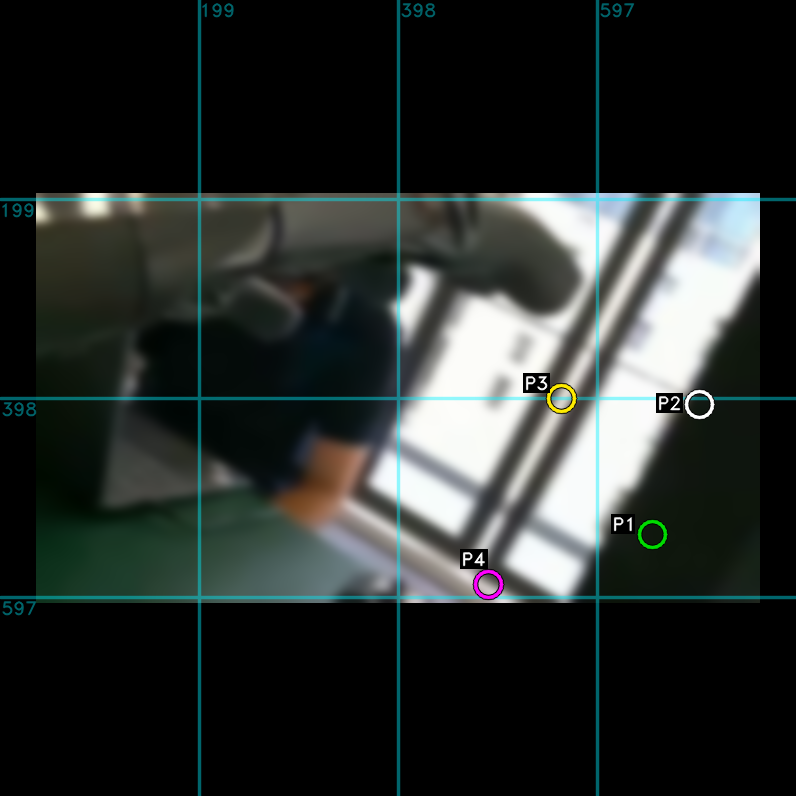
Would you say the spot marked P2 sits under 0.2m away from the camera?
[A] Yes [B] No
[B]
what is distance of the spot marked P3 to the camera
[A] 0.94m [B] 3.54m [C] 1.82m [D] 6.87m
[B]
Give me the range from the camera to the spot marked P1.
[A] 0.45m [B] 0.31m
[B]
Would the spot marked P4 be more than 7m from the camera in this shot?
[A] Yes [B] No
[B]
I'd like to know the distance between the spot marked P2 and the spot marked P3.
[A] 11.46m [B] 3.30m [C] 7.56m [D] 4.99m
[B]
